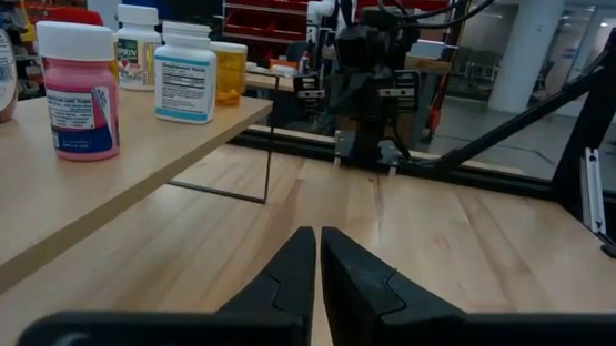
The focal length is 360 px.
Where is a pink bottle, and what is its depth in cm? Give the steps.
Position in the image: (80, 92)
Opposite edges: (74, 24), (86, 161)
Apparent size = √((86 − 74)² + (161 − 24)²) = 138 px
Real size ≈ 7.8 cm
Distance from the camera = focal length × real size / apparent size = 360 × 7.8 / 138 = 20.3 cm
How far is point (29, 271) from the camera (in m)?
0.139
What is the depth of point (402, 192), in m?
0.617
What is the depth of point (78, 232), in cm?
16.2
